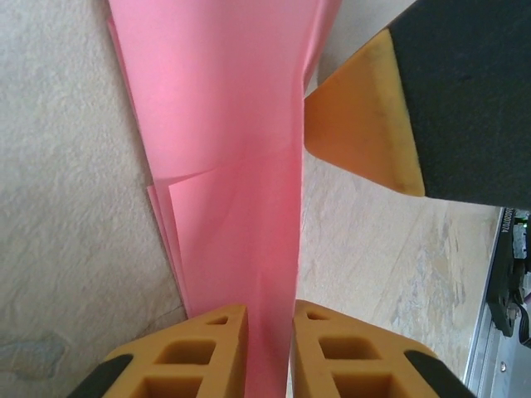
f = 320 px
Quick one: lateral offset from the jaws to the pink paper sheet seen at [218, 70]? left 14mm
Would the jaws have to travel up or down in the wrist-cam image to be aimed directly at the pink paper sheet seen at [218, 70]? up
please estimate depth for the pink paper sheet seen at [218, 70] 93mm
